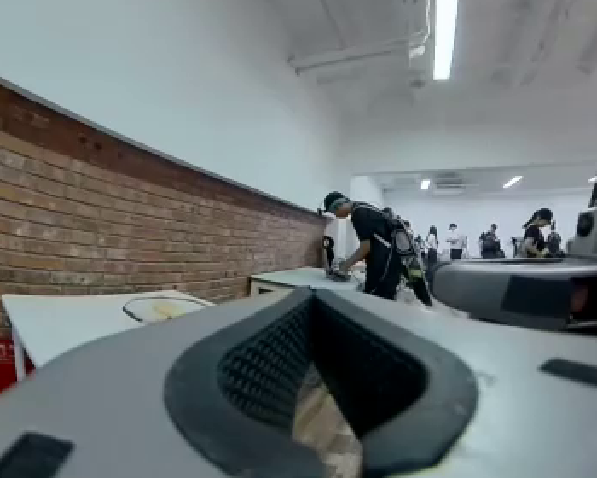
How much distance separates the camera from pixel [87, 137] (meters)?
0.90 metres
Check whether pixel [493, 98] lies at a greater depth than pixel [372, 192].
Nope
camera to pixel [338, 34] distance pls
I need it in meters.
2.12 metres
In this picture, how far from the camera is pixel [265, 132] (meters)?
1.96 metres
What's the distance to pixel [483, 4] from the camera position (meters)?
1.51 metres
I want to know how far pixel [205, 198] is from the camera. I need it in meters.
1.65 metres
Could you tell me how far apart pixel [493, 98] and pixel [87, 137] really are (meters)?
4.58 metres
